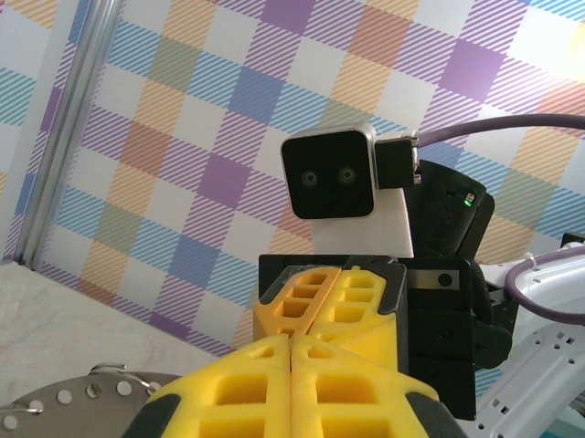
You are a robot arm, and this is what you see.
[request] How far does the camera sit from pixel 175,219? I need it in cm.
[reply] 72.9 cm from the camera.
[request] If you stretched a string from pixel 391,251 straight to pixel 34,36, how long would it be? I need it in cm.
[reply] Roughly 71.4 cm.
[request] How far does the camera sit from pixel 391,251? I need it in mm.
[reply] Depth: 179 mm.
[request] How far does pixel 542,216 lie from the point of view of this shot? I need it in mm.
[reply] That's 644 mm.
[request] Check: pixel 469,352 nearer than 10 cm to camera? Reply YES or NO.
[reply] NO.
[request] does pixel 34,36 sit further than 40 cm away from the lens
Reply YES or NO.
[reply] YES.
